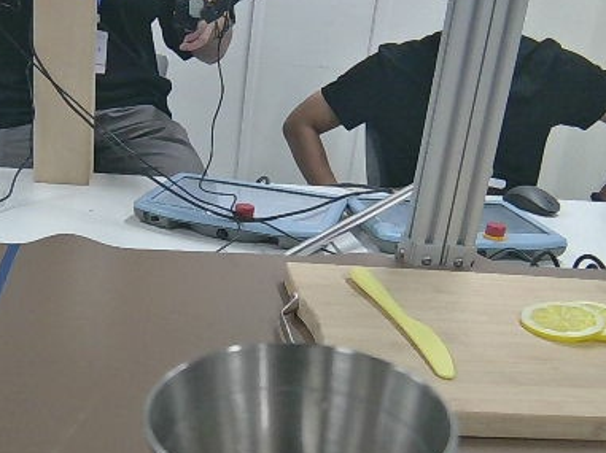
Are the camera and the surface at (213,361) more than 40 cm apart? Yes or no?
no
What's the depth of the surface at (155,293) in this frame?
58.7 cm
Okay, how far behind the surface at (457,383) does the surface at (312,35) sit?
209.1 cm
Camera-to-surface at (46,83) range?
117.6 cm
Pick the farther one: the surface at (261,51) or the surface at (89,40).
the surface at (261,51)
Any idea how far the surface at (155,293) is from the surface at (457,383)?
24.9 cm
